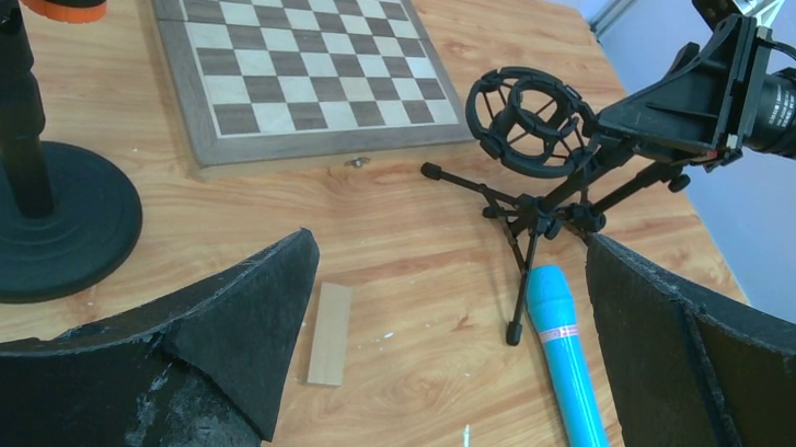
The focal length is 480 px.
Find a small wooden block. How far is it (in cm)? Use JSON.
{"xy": [333, 312], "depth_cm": 36.2}
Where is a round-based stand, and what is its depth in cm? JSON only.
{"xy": [53, 254], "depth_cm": 28.6}
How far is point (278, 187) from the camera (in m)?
0.404
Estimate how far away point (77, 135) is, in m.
0.342
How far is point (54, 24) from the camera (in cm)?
37.3
